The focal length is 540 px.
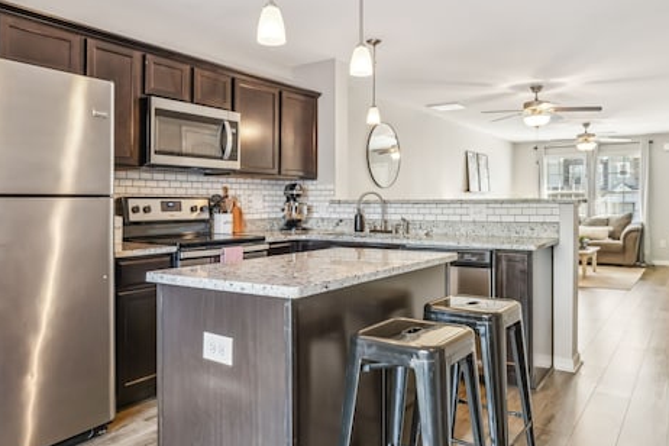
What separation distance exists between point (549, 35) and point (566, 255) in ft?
5.92

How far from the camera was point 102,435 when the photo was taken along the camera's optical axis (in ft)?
8.98

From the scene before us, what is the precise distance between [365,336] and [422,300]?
83cm

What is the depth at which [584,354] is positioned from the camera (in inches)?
162

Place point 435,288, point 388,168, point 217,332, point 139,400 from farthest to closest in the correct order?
point 388,168, point 139,400, point 435,288, point 217,332

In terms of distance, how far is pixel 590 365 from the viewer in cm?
382

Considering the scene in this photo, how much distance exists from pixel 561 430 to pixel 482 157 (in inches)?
293

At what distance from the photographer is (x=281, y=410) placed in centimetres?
161

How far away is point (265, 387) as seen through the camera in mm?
1646

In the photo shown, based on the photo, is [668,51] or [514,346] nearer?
[514,346]

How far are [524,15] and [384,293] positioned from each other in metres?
2.69

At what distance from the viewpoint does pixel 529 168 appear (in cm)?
1141

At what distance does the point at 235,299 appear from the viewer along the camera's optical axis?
1.70 metres

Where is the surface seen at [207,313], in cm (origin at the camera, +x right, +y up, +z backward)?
(-41, -29, -178)

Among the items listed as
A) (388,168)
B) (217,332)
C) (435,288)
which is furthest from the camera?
(388,168)

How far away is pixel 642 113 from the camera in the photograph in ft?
25.6

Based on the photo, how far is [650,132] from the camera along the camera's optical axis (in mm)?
9740

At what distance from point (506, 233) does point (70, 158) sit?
9.56ft

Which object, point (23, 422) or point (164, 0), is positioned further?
point (164, 0)

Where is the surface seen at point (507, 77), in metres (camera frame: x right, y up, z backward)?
(1.82, 1.53, -5.66)

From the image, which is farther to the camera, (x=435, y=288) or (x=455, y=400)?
(x=435, y=288)

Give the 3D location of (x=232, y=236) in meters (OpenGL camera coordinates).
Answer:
(-0.73, -0.10, -3.90)

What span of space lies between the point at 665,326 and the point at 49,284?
4.96 metres
